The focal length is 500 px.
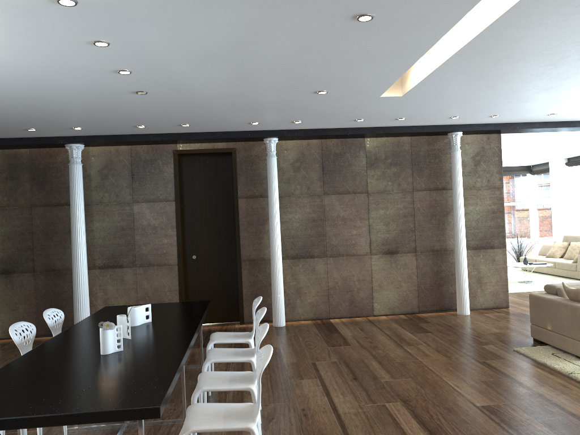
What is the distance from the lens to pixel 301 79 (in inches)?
194

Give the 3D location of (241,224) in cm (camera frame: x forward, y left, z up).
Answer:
(797, 78, -11)

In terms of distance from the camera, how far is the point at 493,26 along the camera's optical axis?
3.75m

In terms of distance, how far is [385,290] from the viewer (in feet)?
26.7

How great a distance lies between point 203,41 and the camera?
12.4 ft

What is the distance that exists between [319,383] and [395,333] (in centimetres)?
227

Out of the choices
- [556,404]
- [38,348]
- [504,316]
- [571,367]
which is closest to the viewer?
[38,348]

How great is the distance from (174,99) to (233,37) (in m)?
1.98

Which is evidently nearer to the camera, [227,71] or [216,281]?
[227,71]

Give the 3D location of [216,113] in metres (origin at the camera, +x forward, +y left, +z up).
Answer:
(6.28, 0.92, 1.30)

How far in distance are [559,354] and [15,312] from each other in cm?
746

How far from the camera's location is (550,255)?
1255cm

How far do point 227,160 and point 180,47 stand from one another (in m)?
4.31

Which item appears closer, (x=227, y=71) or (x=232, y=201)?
(x=227, y=71)

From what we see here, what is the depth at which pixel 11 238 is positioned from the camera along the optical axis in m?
7.67

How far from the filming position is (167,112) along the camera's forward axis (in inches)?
241

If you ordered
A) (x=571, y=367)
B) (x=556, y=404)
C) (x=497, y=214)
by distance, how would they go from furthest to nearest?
(x=497, y=214) > (x=571, y=367) > (x=556, y=404)

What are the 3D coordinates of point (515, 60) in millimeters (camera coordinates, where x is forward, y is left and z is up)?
(4624, -2073, 1447)

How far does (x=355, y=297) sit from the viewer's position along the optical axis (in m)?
8.11

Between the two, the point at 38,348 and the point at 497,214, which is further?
the point at 497,214

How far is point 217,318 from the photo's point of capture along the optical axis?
8154 millimetres

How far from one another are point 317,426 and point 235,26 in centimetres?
306

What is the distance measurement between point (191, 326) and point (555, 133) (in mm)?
7983
